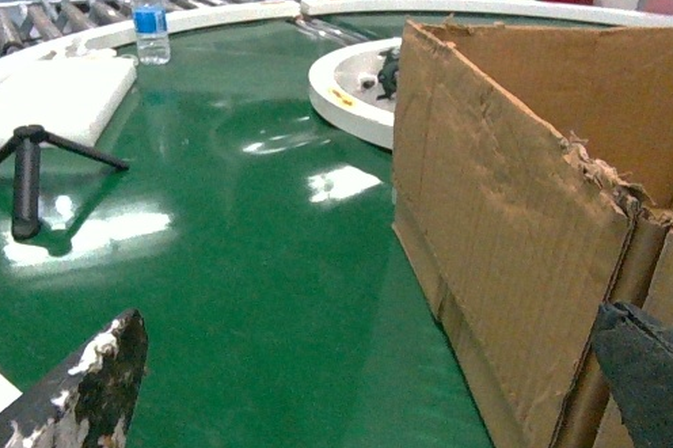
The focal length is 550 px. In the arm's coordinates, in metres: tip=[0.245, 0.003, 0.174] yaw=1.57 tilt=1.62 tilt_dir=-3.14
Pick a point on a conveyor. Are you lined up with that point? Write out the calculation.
Conveyor: at (251, 272)
Going straight down, the gripper lands: below the picture
Error right in the picture ≈ -0.076 m
Error up in the picture ≈ 0.325 m
Picture right, in the arm's axes = (cos(yaw), sin(yaw)) = (cos(1.57), sin(1.57)) = (0.001, 1.000)
Picture up, in the arm's axes = (-sin(yaw), cos(yaw)) = (-1.000, 0.001)
Move = error right * picture right + error up * picture up = -0.076 * (0.001, 1.000) + 0.325 * (-1.000, 0.001) = (-0.325, -0.076) m
Goal = tip + move = (0.245, 0.003) + (-0.325, -0.076) = (-0.080, -0.073) m
Distance to move = sqrt((-0.325)^2 + (-0.076)^2) = 0.334 m
Lined up (within 0.02 m)? 0.334 >= 0.02, so no
